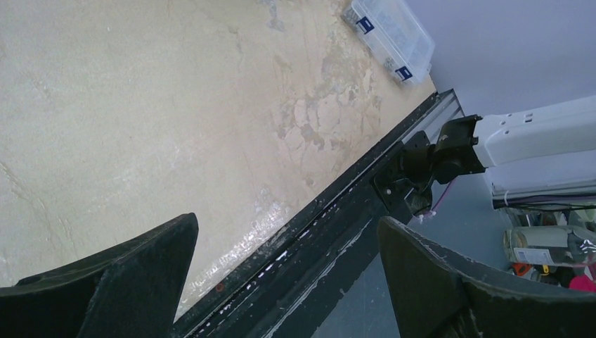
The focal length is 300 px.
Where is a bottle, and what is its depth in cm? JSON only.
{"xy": [559, 246], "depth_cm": 68.6}
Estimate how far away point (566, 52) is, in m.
0.556
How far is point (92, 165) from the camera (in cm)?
29.2
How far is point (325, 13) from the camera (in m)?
0.521
